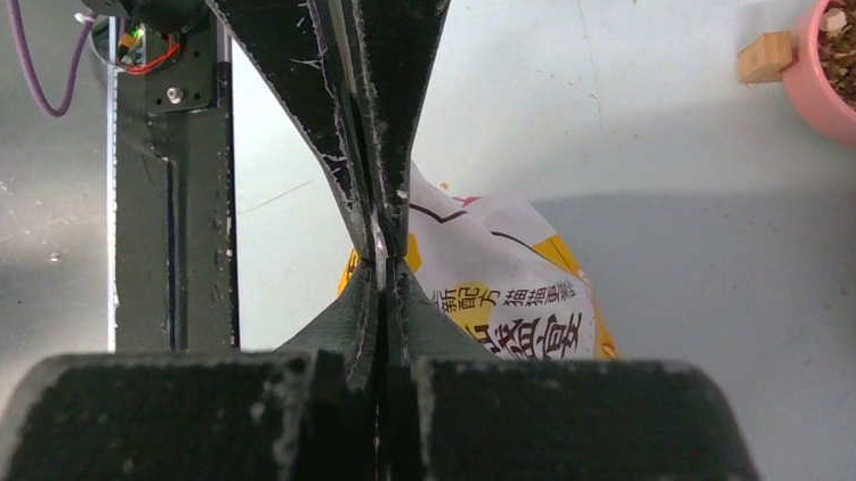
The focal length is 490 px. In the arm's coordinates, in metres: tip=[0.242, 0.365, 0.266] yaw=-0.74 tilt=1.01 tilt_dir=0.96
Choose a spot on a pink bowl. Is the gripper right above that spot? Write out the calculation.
Pink bowl: at (823, 109)
Going straight down, the gripper lands at: (445, 266)
Offset right in the image ≈ 0.244 m
Offset up in the image ≈ 0.099 m
Image right, in the arm's axes = (cos(yaw), sin(yaw)) = (cos(-0.74), sin(-0.74)) = (0.738, -0.674)
Image up, in the arm's axes = (-sin(yaw), cos(yaw)) = (0.674, 0.738)
Move = offset right × image right + offset up × image up = 0.244 × (0.738, -0.674) + 0.099 × (0.674, 0.738) = (0.247, -0.091) m
Target = tip + move = (0.242, 0.365) + (0.247, -0.091) = (0.489, 0.274) m
Distance to move = √(0.247² + (-0.091)²) = 0.263 m
Lined up (within 0.02 m)? 0.263 ≥ 0.02, so no
